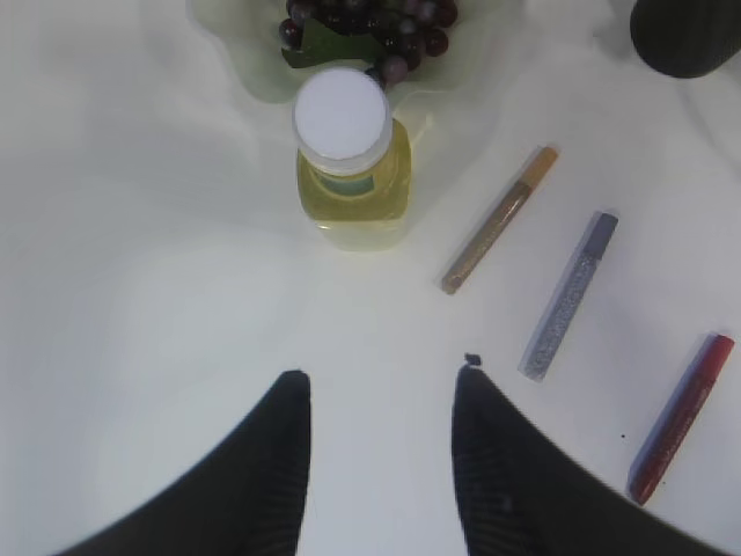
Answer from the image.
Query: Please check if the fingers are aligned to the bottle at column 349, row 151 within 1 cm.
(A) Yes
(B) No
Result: (B)
